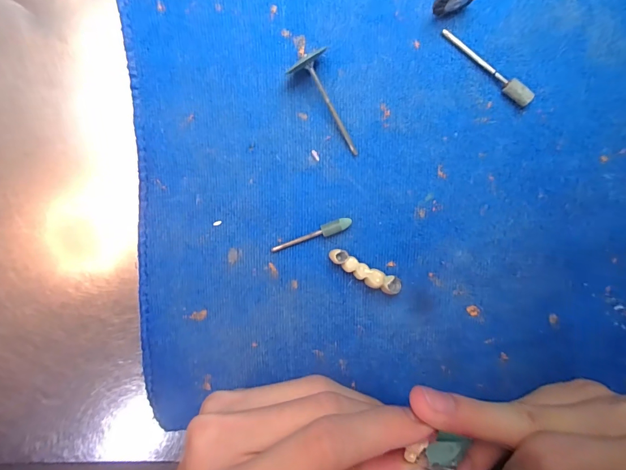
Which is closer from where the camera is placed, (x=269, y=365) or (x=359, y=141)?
(x=359, y=141)

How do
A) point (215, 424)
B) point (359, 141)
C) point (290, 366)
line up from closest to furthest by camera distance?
point (215, 424)
point (359, 141)
point (290, 366)

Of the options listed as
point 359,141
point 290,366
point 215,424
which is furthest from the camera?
point 290,366

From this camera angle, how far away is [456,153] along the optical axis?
0.169m

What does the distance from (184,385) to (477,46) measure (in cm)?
22.0

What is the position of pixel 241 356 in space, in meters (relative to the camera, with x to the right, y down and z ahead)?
(-0.038, 0.064, 0.192)

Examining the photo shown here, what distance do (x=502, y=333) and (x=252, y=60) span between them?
181 mm

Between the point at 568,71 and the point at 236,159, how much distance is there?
0.510 ft

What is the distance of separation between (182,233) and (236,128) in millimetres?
58

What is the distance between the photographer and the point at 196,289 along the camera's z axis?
0.610ft

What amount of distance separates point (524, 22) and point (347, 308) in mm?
153

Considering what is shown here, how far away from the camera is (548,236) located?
0.574 ft

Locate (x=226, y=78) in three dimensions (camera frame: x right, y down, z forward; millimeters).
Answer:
(-40, -72, 167)

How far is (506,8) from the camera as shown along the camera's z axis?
0.519ft

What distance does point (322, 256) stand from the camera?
181 mm

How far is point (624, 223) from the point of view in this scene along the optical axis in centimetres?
17.3

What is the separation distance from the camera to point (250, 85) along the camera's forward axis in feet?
0.550

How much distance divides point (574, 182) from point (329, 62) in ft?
0.417

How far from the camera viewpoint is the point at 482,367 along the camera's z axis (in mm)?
189

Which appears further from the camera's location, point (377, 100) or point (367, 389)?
point (367, 389)

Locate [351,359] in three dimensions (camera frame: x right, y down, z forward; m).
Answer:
(0.020, 0.065, 0.190)

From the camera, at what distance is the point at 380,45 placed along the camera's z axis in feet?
0.532
